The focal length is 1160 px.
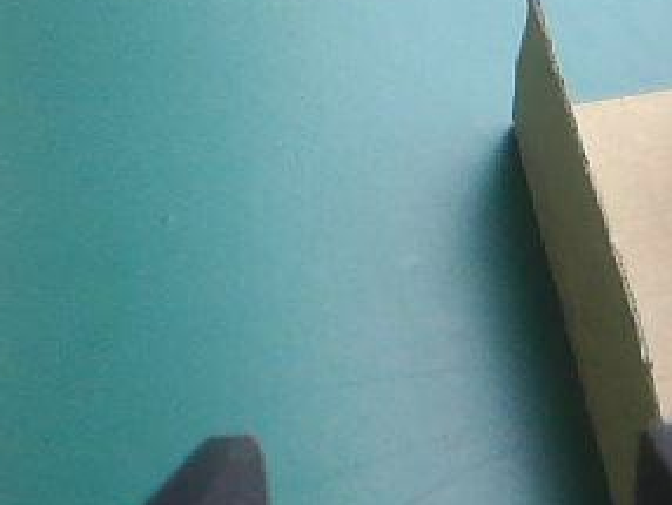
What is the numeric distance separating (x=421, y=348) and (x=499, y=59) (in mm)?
124

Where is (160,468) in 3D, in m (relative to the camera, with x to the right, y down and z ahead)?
(-0.058, 0.073, 0.402)

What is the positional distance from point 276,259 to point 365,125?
0.06m

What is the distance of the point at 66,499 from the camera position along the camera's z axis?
39.9 cm

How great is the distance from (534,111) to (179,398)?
15.8 centimetres

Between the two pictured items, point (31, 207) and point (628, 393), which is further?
point (31, 207)

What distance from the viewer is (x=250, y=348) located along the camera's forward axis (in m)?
0.42

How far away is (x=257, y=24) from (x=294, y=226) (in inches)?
3.47

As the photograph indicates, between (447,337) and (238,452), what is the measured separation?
0.31 metres

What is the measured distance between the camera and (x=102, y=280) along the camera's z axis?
16.75 inches

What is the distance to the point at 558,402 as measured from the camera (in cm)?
40.9

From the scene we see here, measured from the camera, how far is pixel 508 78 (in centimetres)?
45.4

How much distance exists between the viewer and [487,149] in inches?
17.45

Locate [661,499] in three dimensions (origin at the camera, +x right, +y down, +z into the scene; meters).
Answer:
(0.029, 0.022, 0.104)

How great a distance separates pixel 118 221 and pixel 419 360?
0.12 metres

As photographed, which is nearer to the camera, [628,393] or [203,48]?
[628,393]

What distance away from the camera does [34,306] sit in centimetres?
42.2

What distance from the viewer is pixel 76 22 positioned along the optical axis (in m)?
0.46

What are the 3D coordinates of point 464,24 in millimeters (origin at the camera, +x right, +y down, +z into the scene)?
(52, -92, 463)

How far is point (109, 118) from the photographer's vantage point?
0.45m
